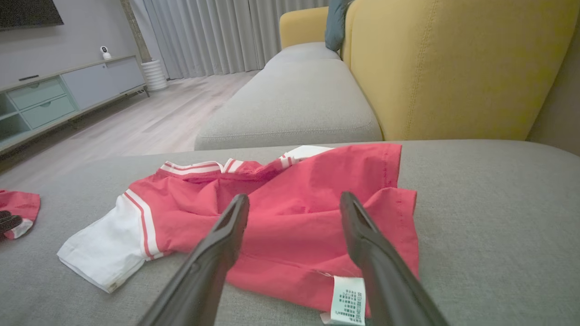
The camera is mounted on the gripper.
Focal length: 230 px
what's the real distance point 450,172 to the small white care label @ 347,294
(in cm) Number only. 25.9
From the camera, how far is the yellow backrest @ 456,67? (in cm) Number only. 44.9
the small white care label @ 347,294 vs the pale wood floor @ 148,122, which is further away pale wood floor
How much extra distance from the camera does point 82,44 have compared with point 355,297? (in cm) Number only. 226.4
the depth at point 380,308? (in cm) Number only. 6.2
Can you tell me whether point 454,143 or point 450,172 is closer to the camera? point 450,172
